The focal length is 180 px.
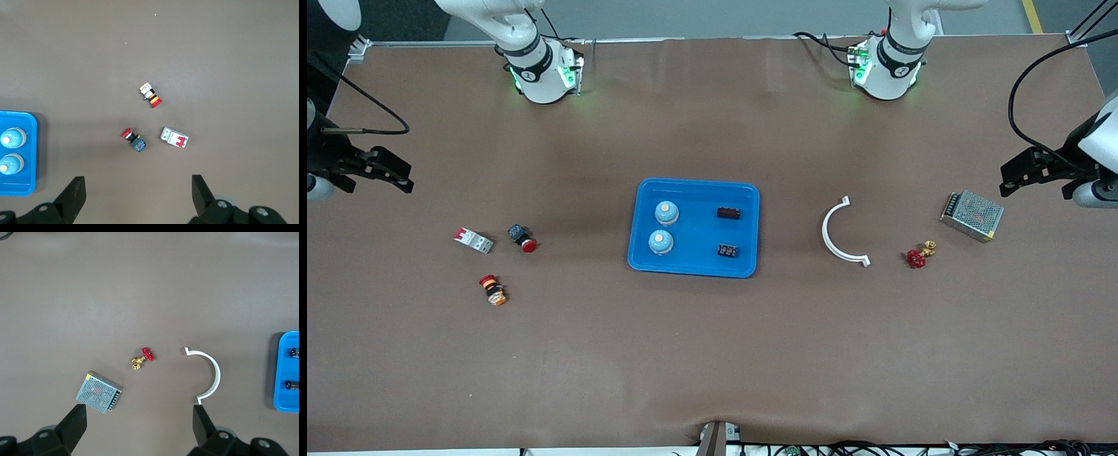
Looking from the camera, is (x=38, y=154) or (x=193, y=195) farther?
(x=38, y=154)

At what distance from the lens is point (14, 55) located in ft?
1.811

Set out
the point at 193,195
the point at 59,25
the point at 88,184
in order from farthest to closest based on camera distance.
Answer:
the point at 88,184 → the point at 59,25 → the point at 193,195

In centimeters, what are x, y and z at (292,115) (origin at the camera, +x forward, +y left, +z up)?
(60.8, -48.3, -0.8)

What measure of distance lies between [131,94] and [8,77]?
387 millimetres

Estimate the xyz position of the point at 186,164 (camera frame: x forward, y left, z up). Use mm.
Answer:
(607, -121, -176)

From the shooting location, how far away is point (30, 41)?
21.67 inches

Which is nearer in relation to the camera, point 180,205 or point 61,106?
point 61,106

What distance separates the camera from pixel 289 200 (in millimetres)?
634

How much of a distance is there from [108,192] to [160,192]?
17.4 cm

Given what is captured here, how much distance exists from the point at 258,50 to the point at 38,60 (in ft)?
2.293

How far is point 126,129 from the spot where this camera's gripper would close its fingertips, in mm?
422

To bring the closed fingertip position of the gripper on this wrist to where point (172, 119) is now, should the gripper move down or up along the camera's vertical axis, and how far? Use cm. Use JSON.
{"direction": "up", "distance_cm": 3.9}

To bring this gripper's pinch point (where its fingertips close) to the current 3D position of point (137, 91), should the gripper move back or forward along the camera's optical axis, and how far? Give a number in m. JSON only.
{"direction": "forward", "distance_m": 0.415}

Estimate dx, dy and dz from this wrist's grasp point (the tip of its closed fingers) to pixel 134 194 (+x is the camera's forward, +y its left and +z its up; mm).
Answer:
(443, 44, -216)

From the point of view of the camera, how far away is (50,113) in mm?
571

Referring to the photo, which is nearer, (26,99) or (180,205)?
(26,99)

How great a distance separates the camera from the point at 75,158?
1.927 ft

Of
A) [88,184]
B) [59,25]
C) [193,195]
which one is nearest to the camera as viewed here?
[193,195]

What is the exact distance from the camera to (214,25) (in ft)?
1.875

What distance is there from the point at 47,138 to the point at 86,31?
362mm

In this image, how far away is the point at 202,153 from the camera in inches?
23.84

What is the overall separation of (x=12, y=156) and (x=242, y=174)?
75.0 cm

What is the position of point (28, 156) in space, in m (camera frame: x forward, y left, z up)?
(0.577, 0.394, -0.141)

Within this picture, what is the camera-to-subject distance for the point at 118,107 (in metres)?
0.580

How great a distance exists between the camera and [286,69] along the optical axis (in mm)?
594

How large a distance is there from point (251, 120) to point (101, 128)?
0.498 meters
